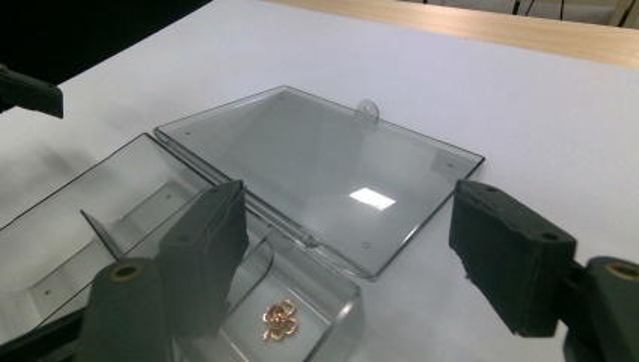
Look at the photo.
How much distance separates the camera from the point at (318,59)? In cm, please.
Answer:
32.6
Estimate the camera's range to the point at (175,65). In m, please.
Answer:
0.385
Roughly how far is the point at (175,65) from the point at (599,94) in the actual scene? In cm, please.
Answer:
40.3
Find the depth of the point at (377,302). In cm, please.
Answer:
16.1
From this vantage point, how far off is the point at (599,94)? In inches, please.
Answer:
8.8
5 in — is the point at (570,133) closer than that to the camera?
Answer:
no
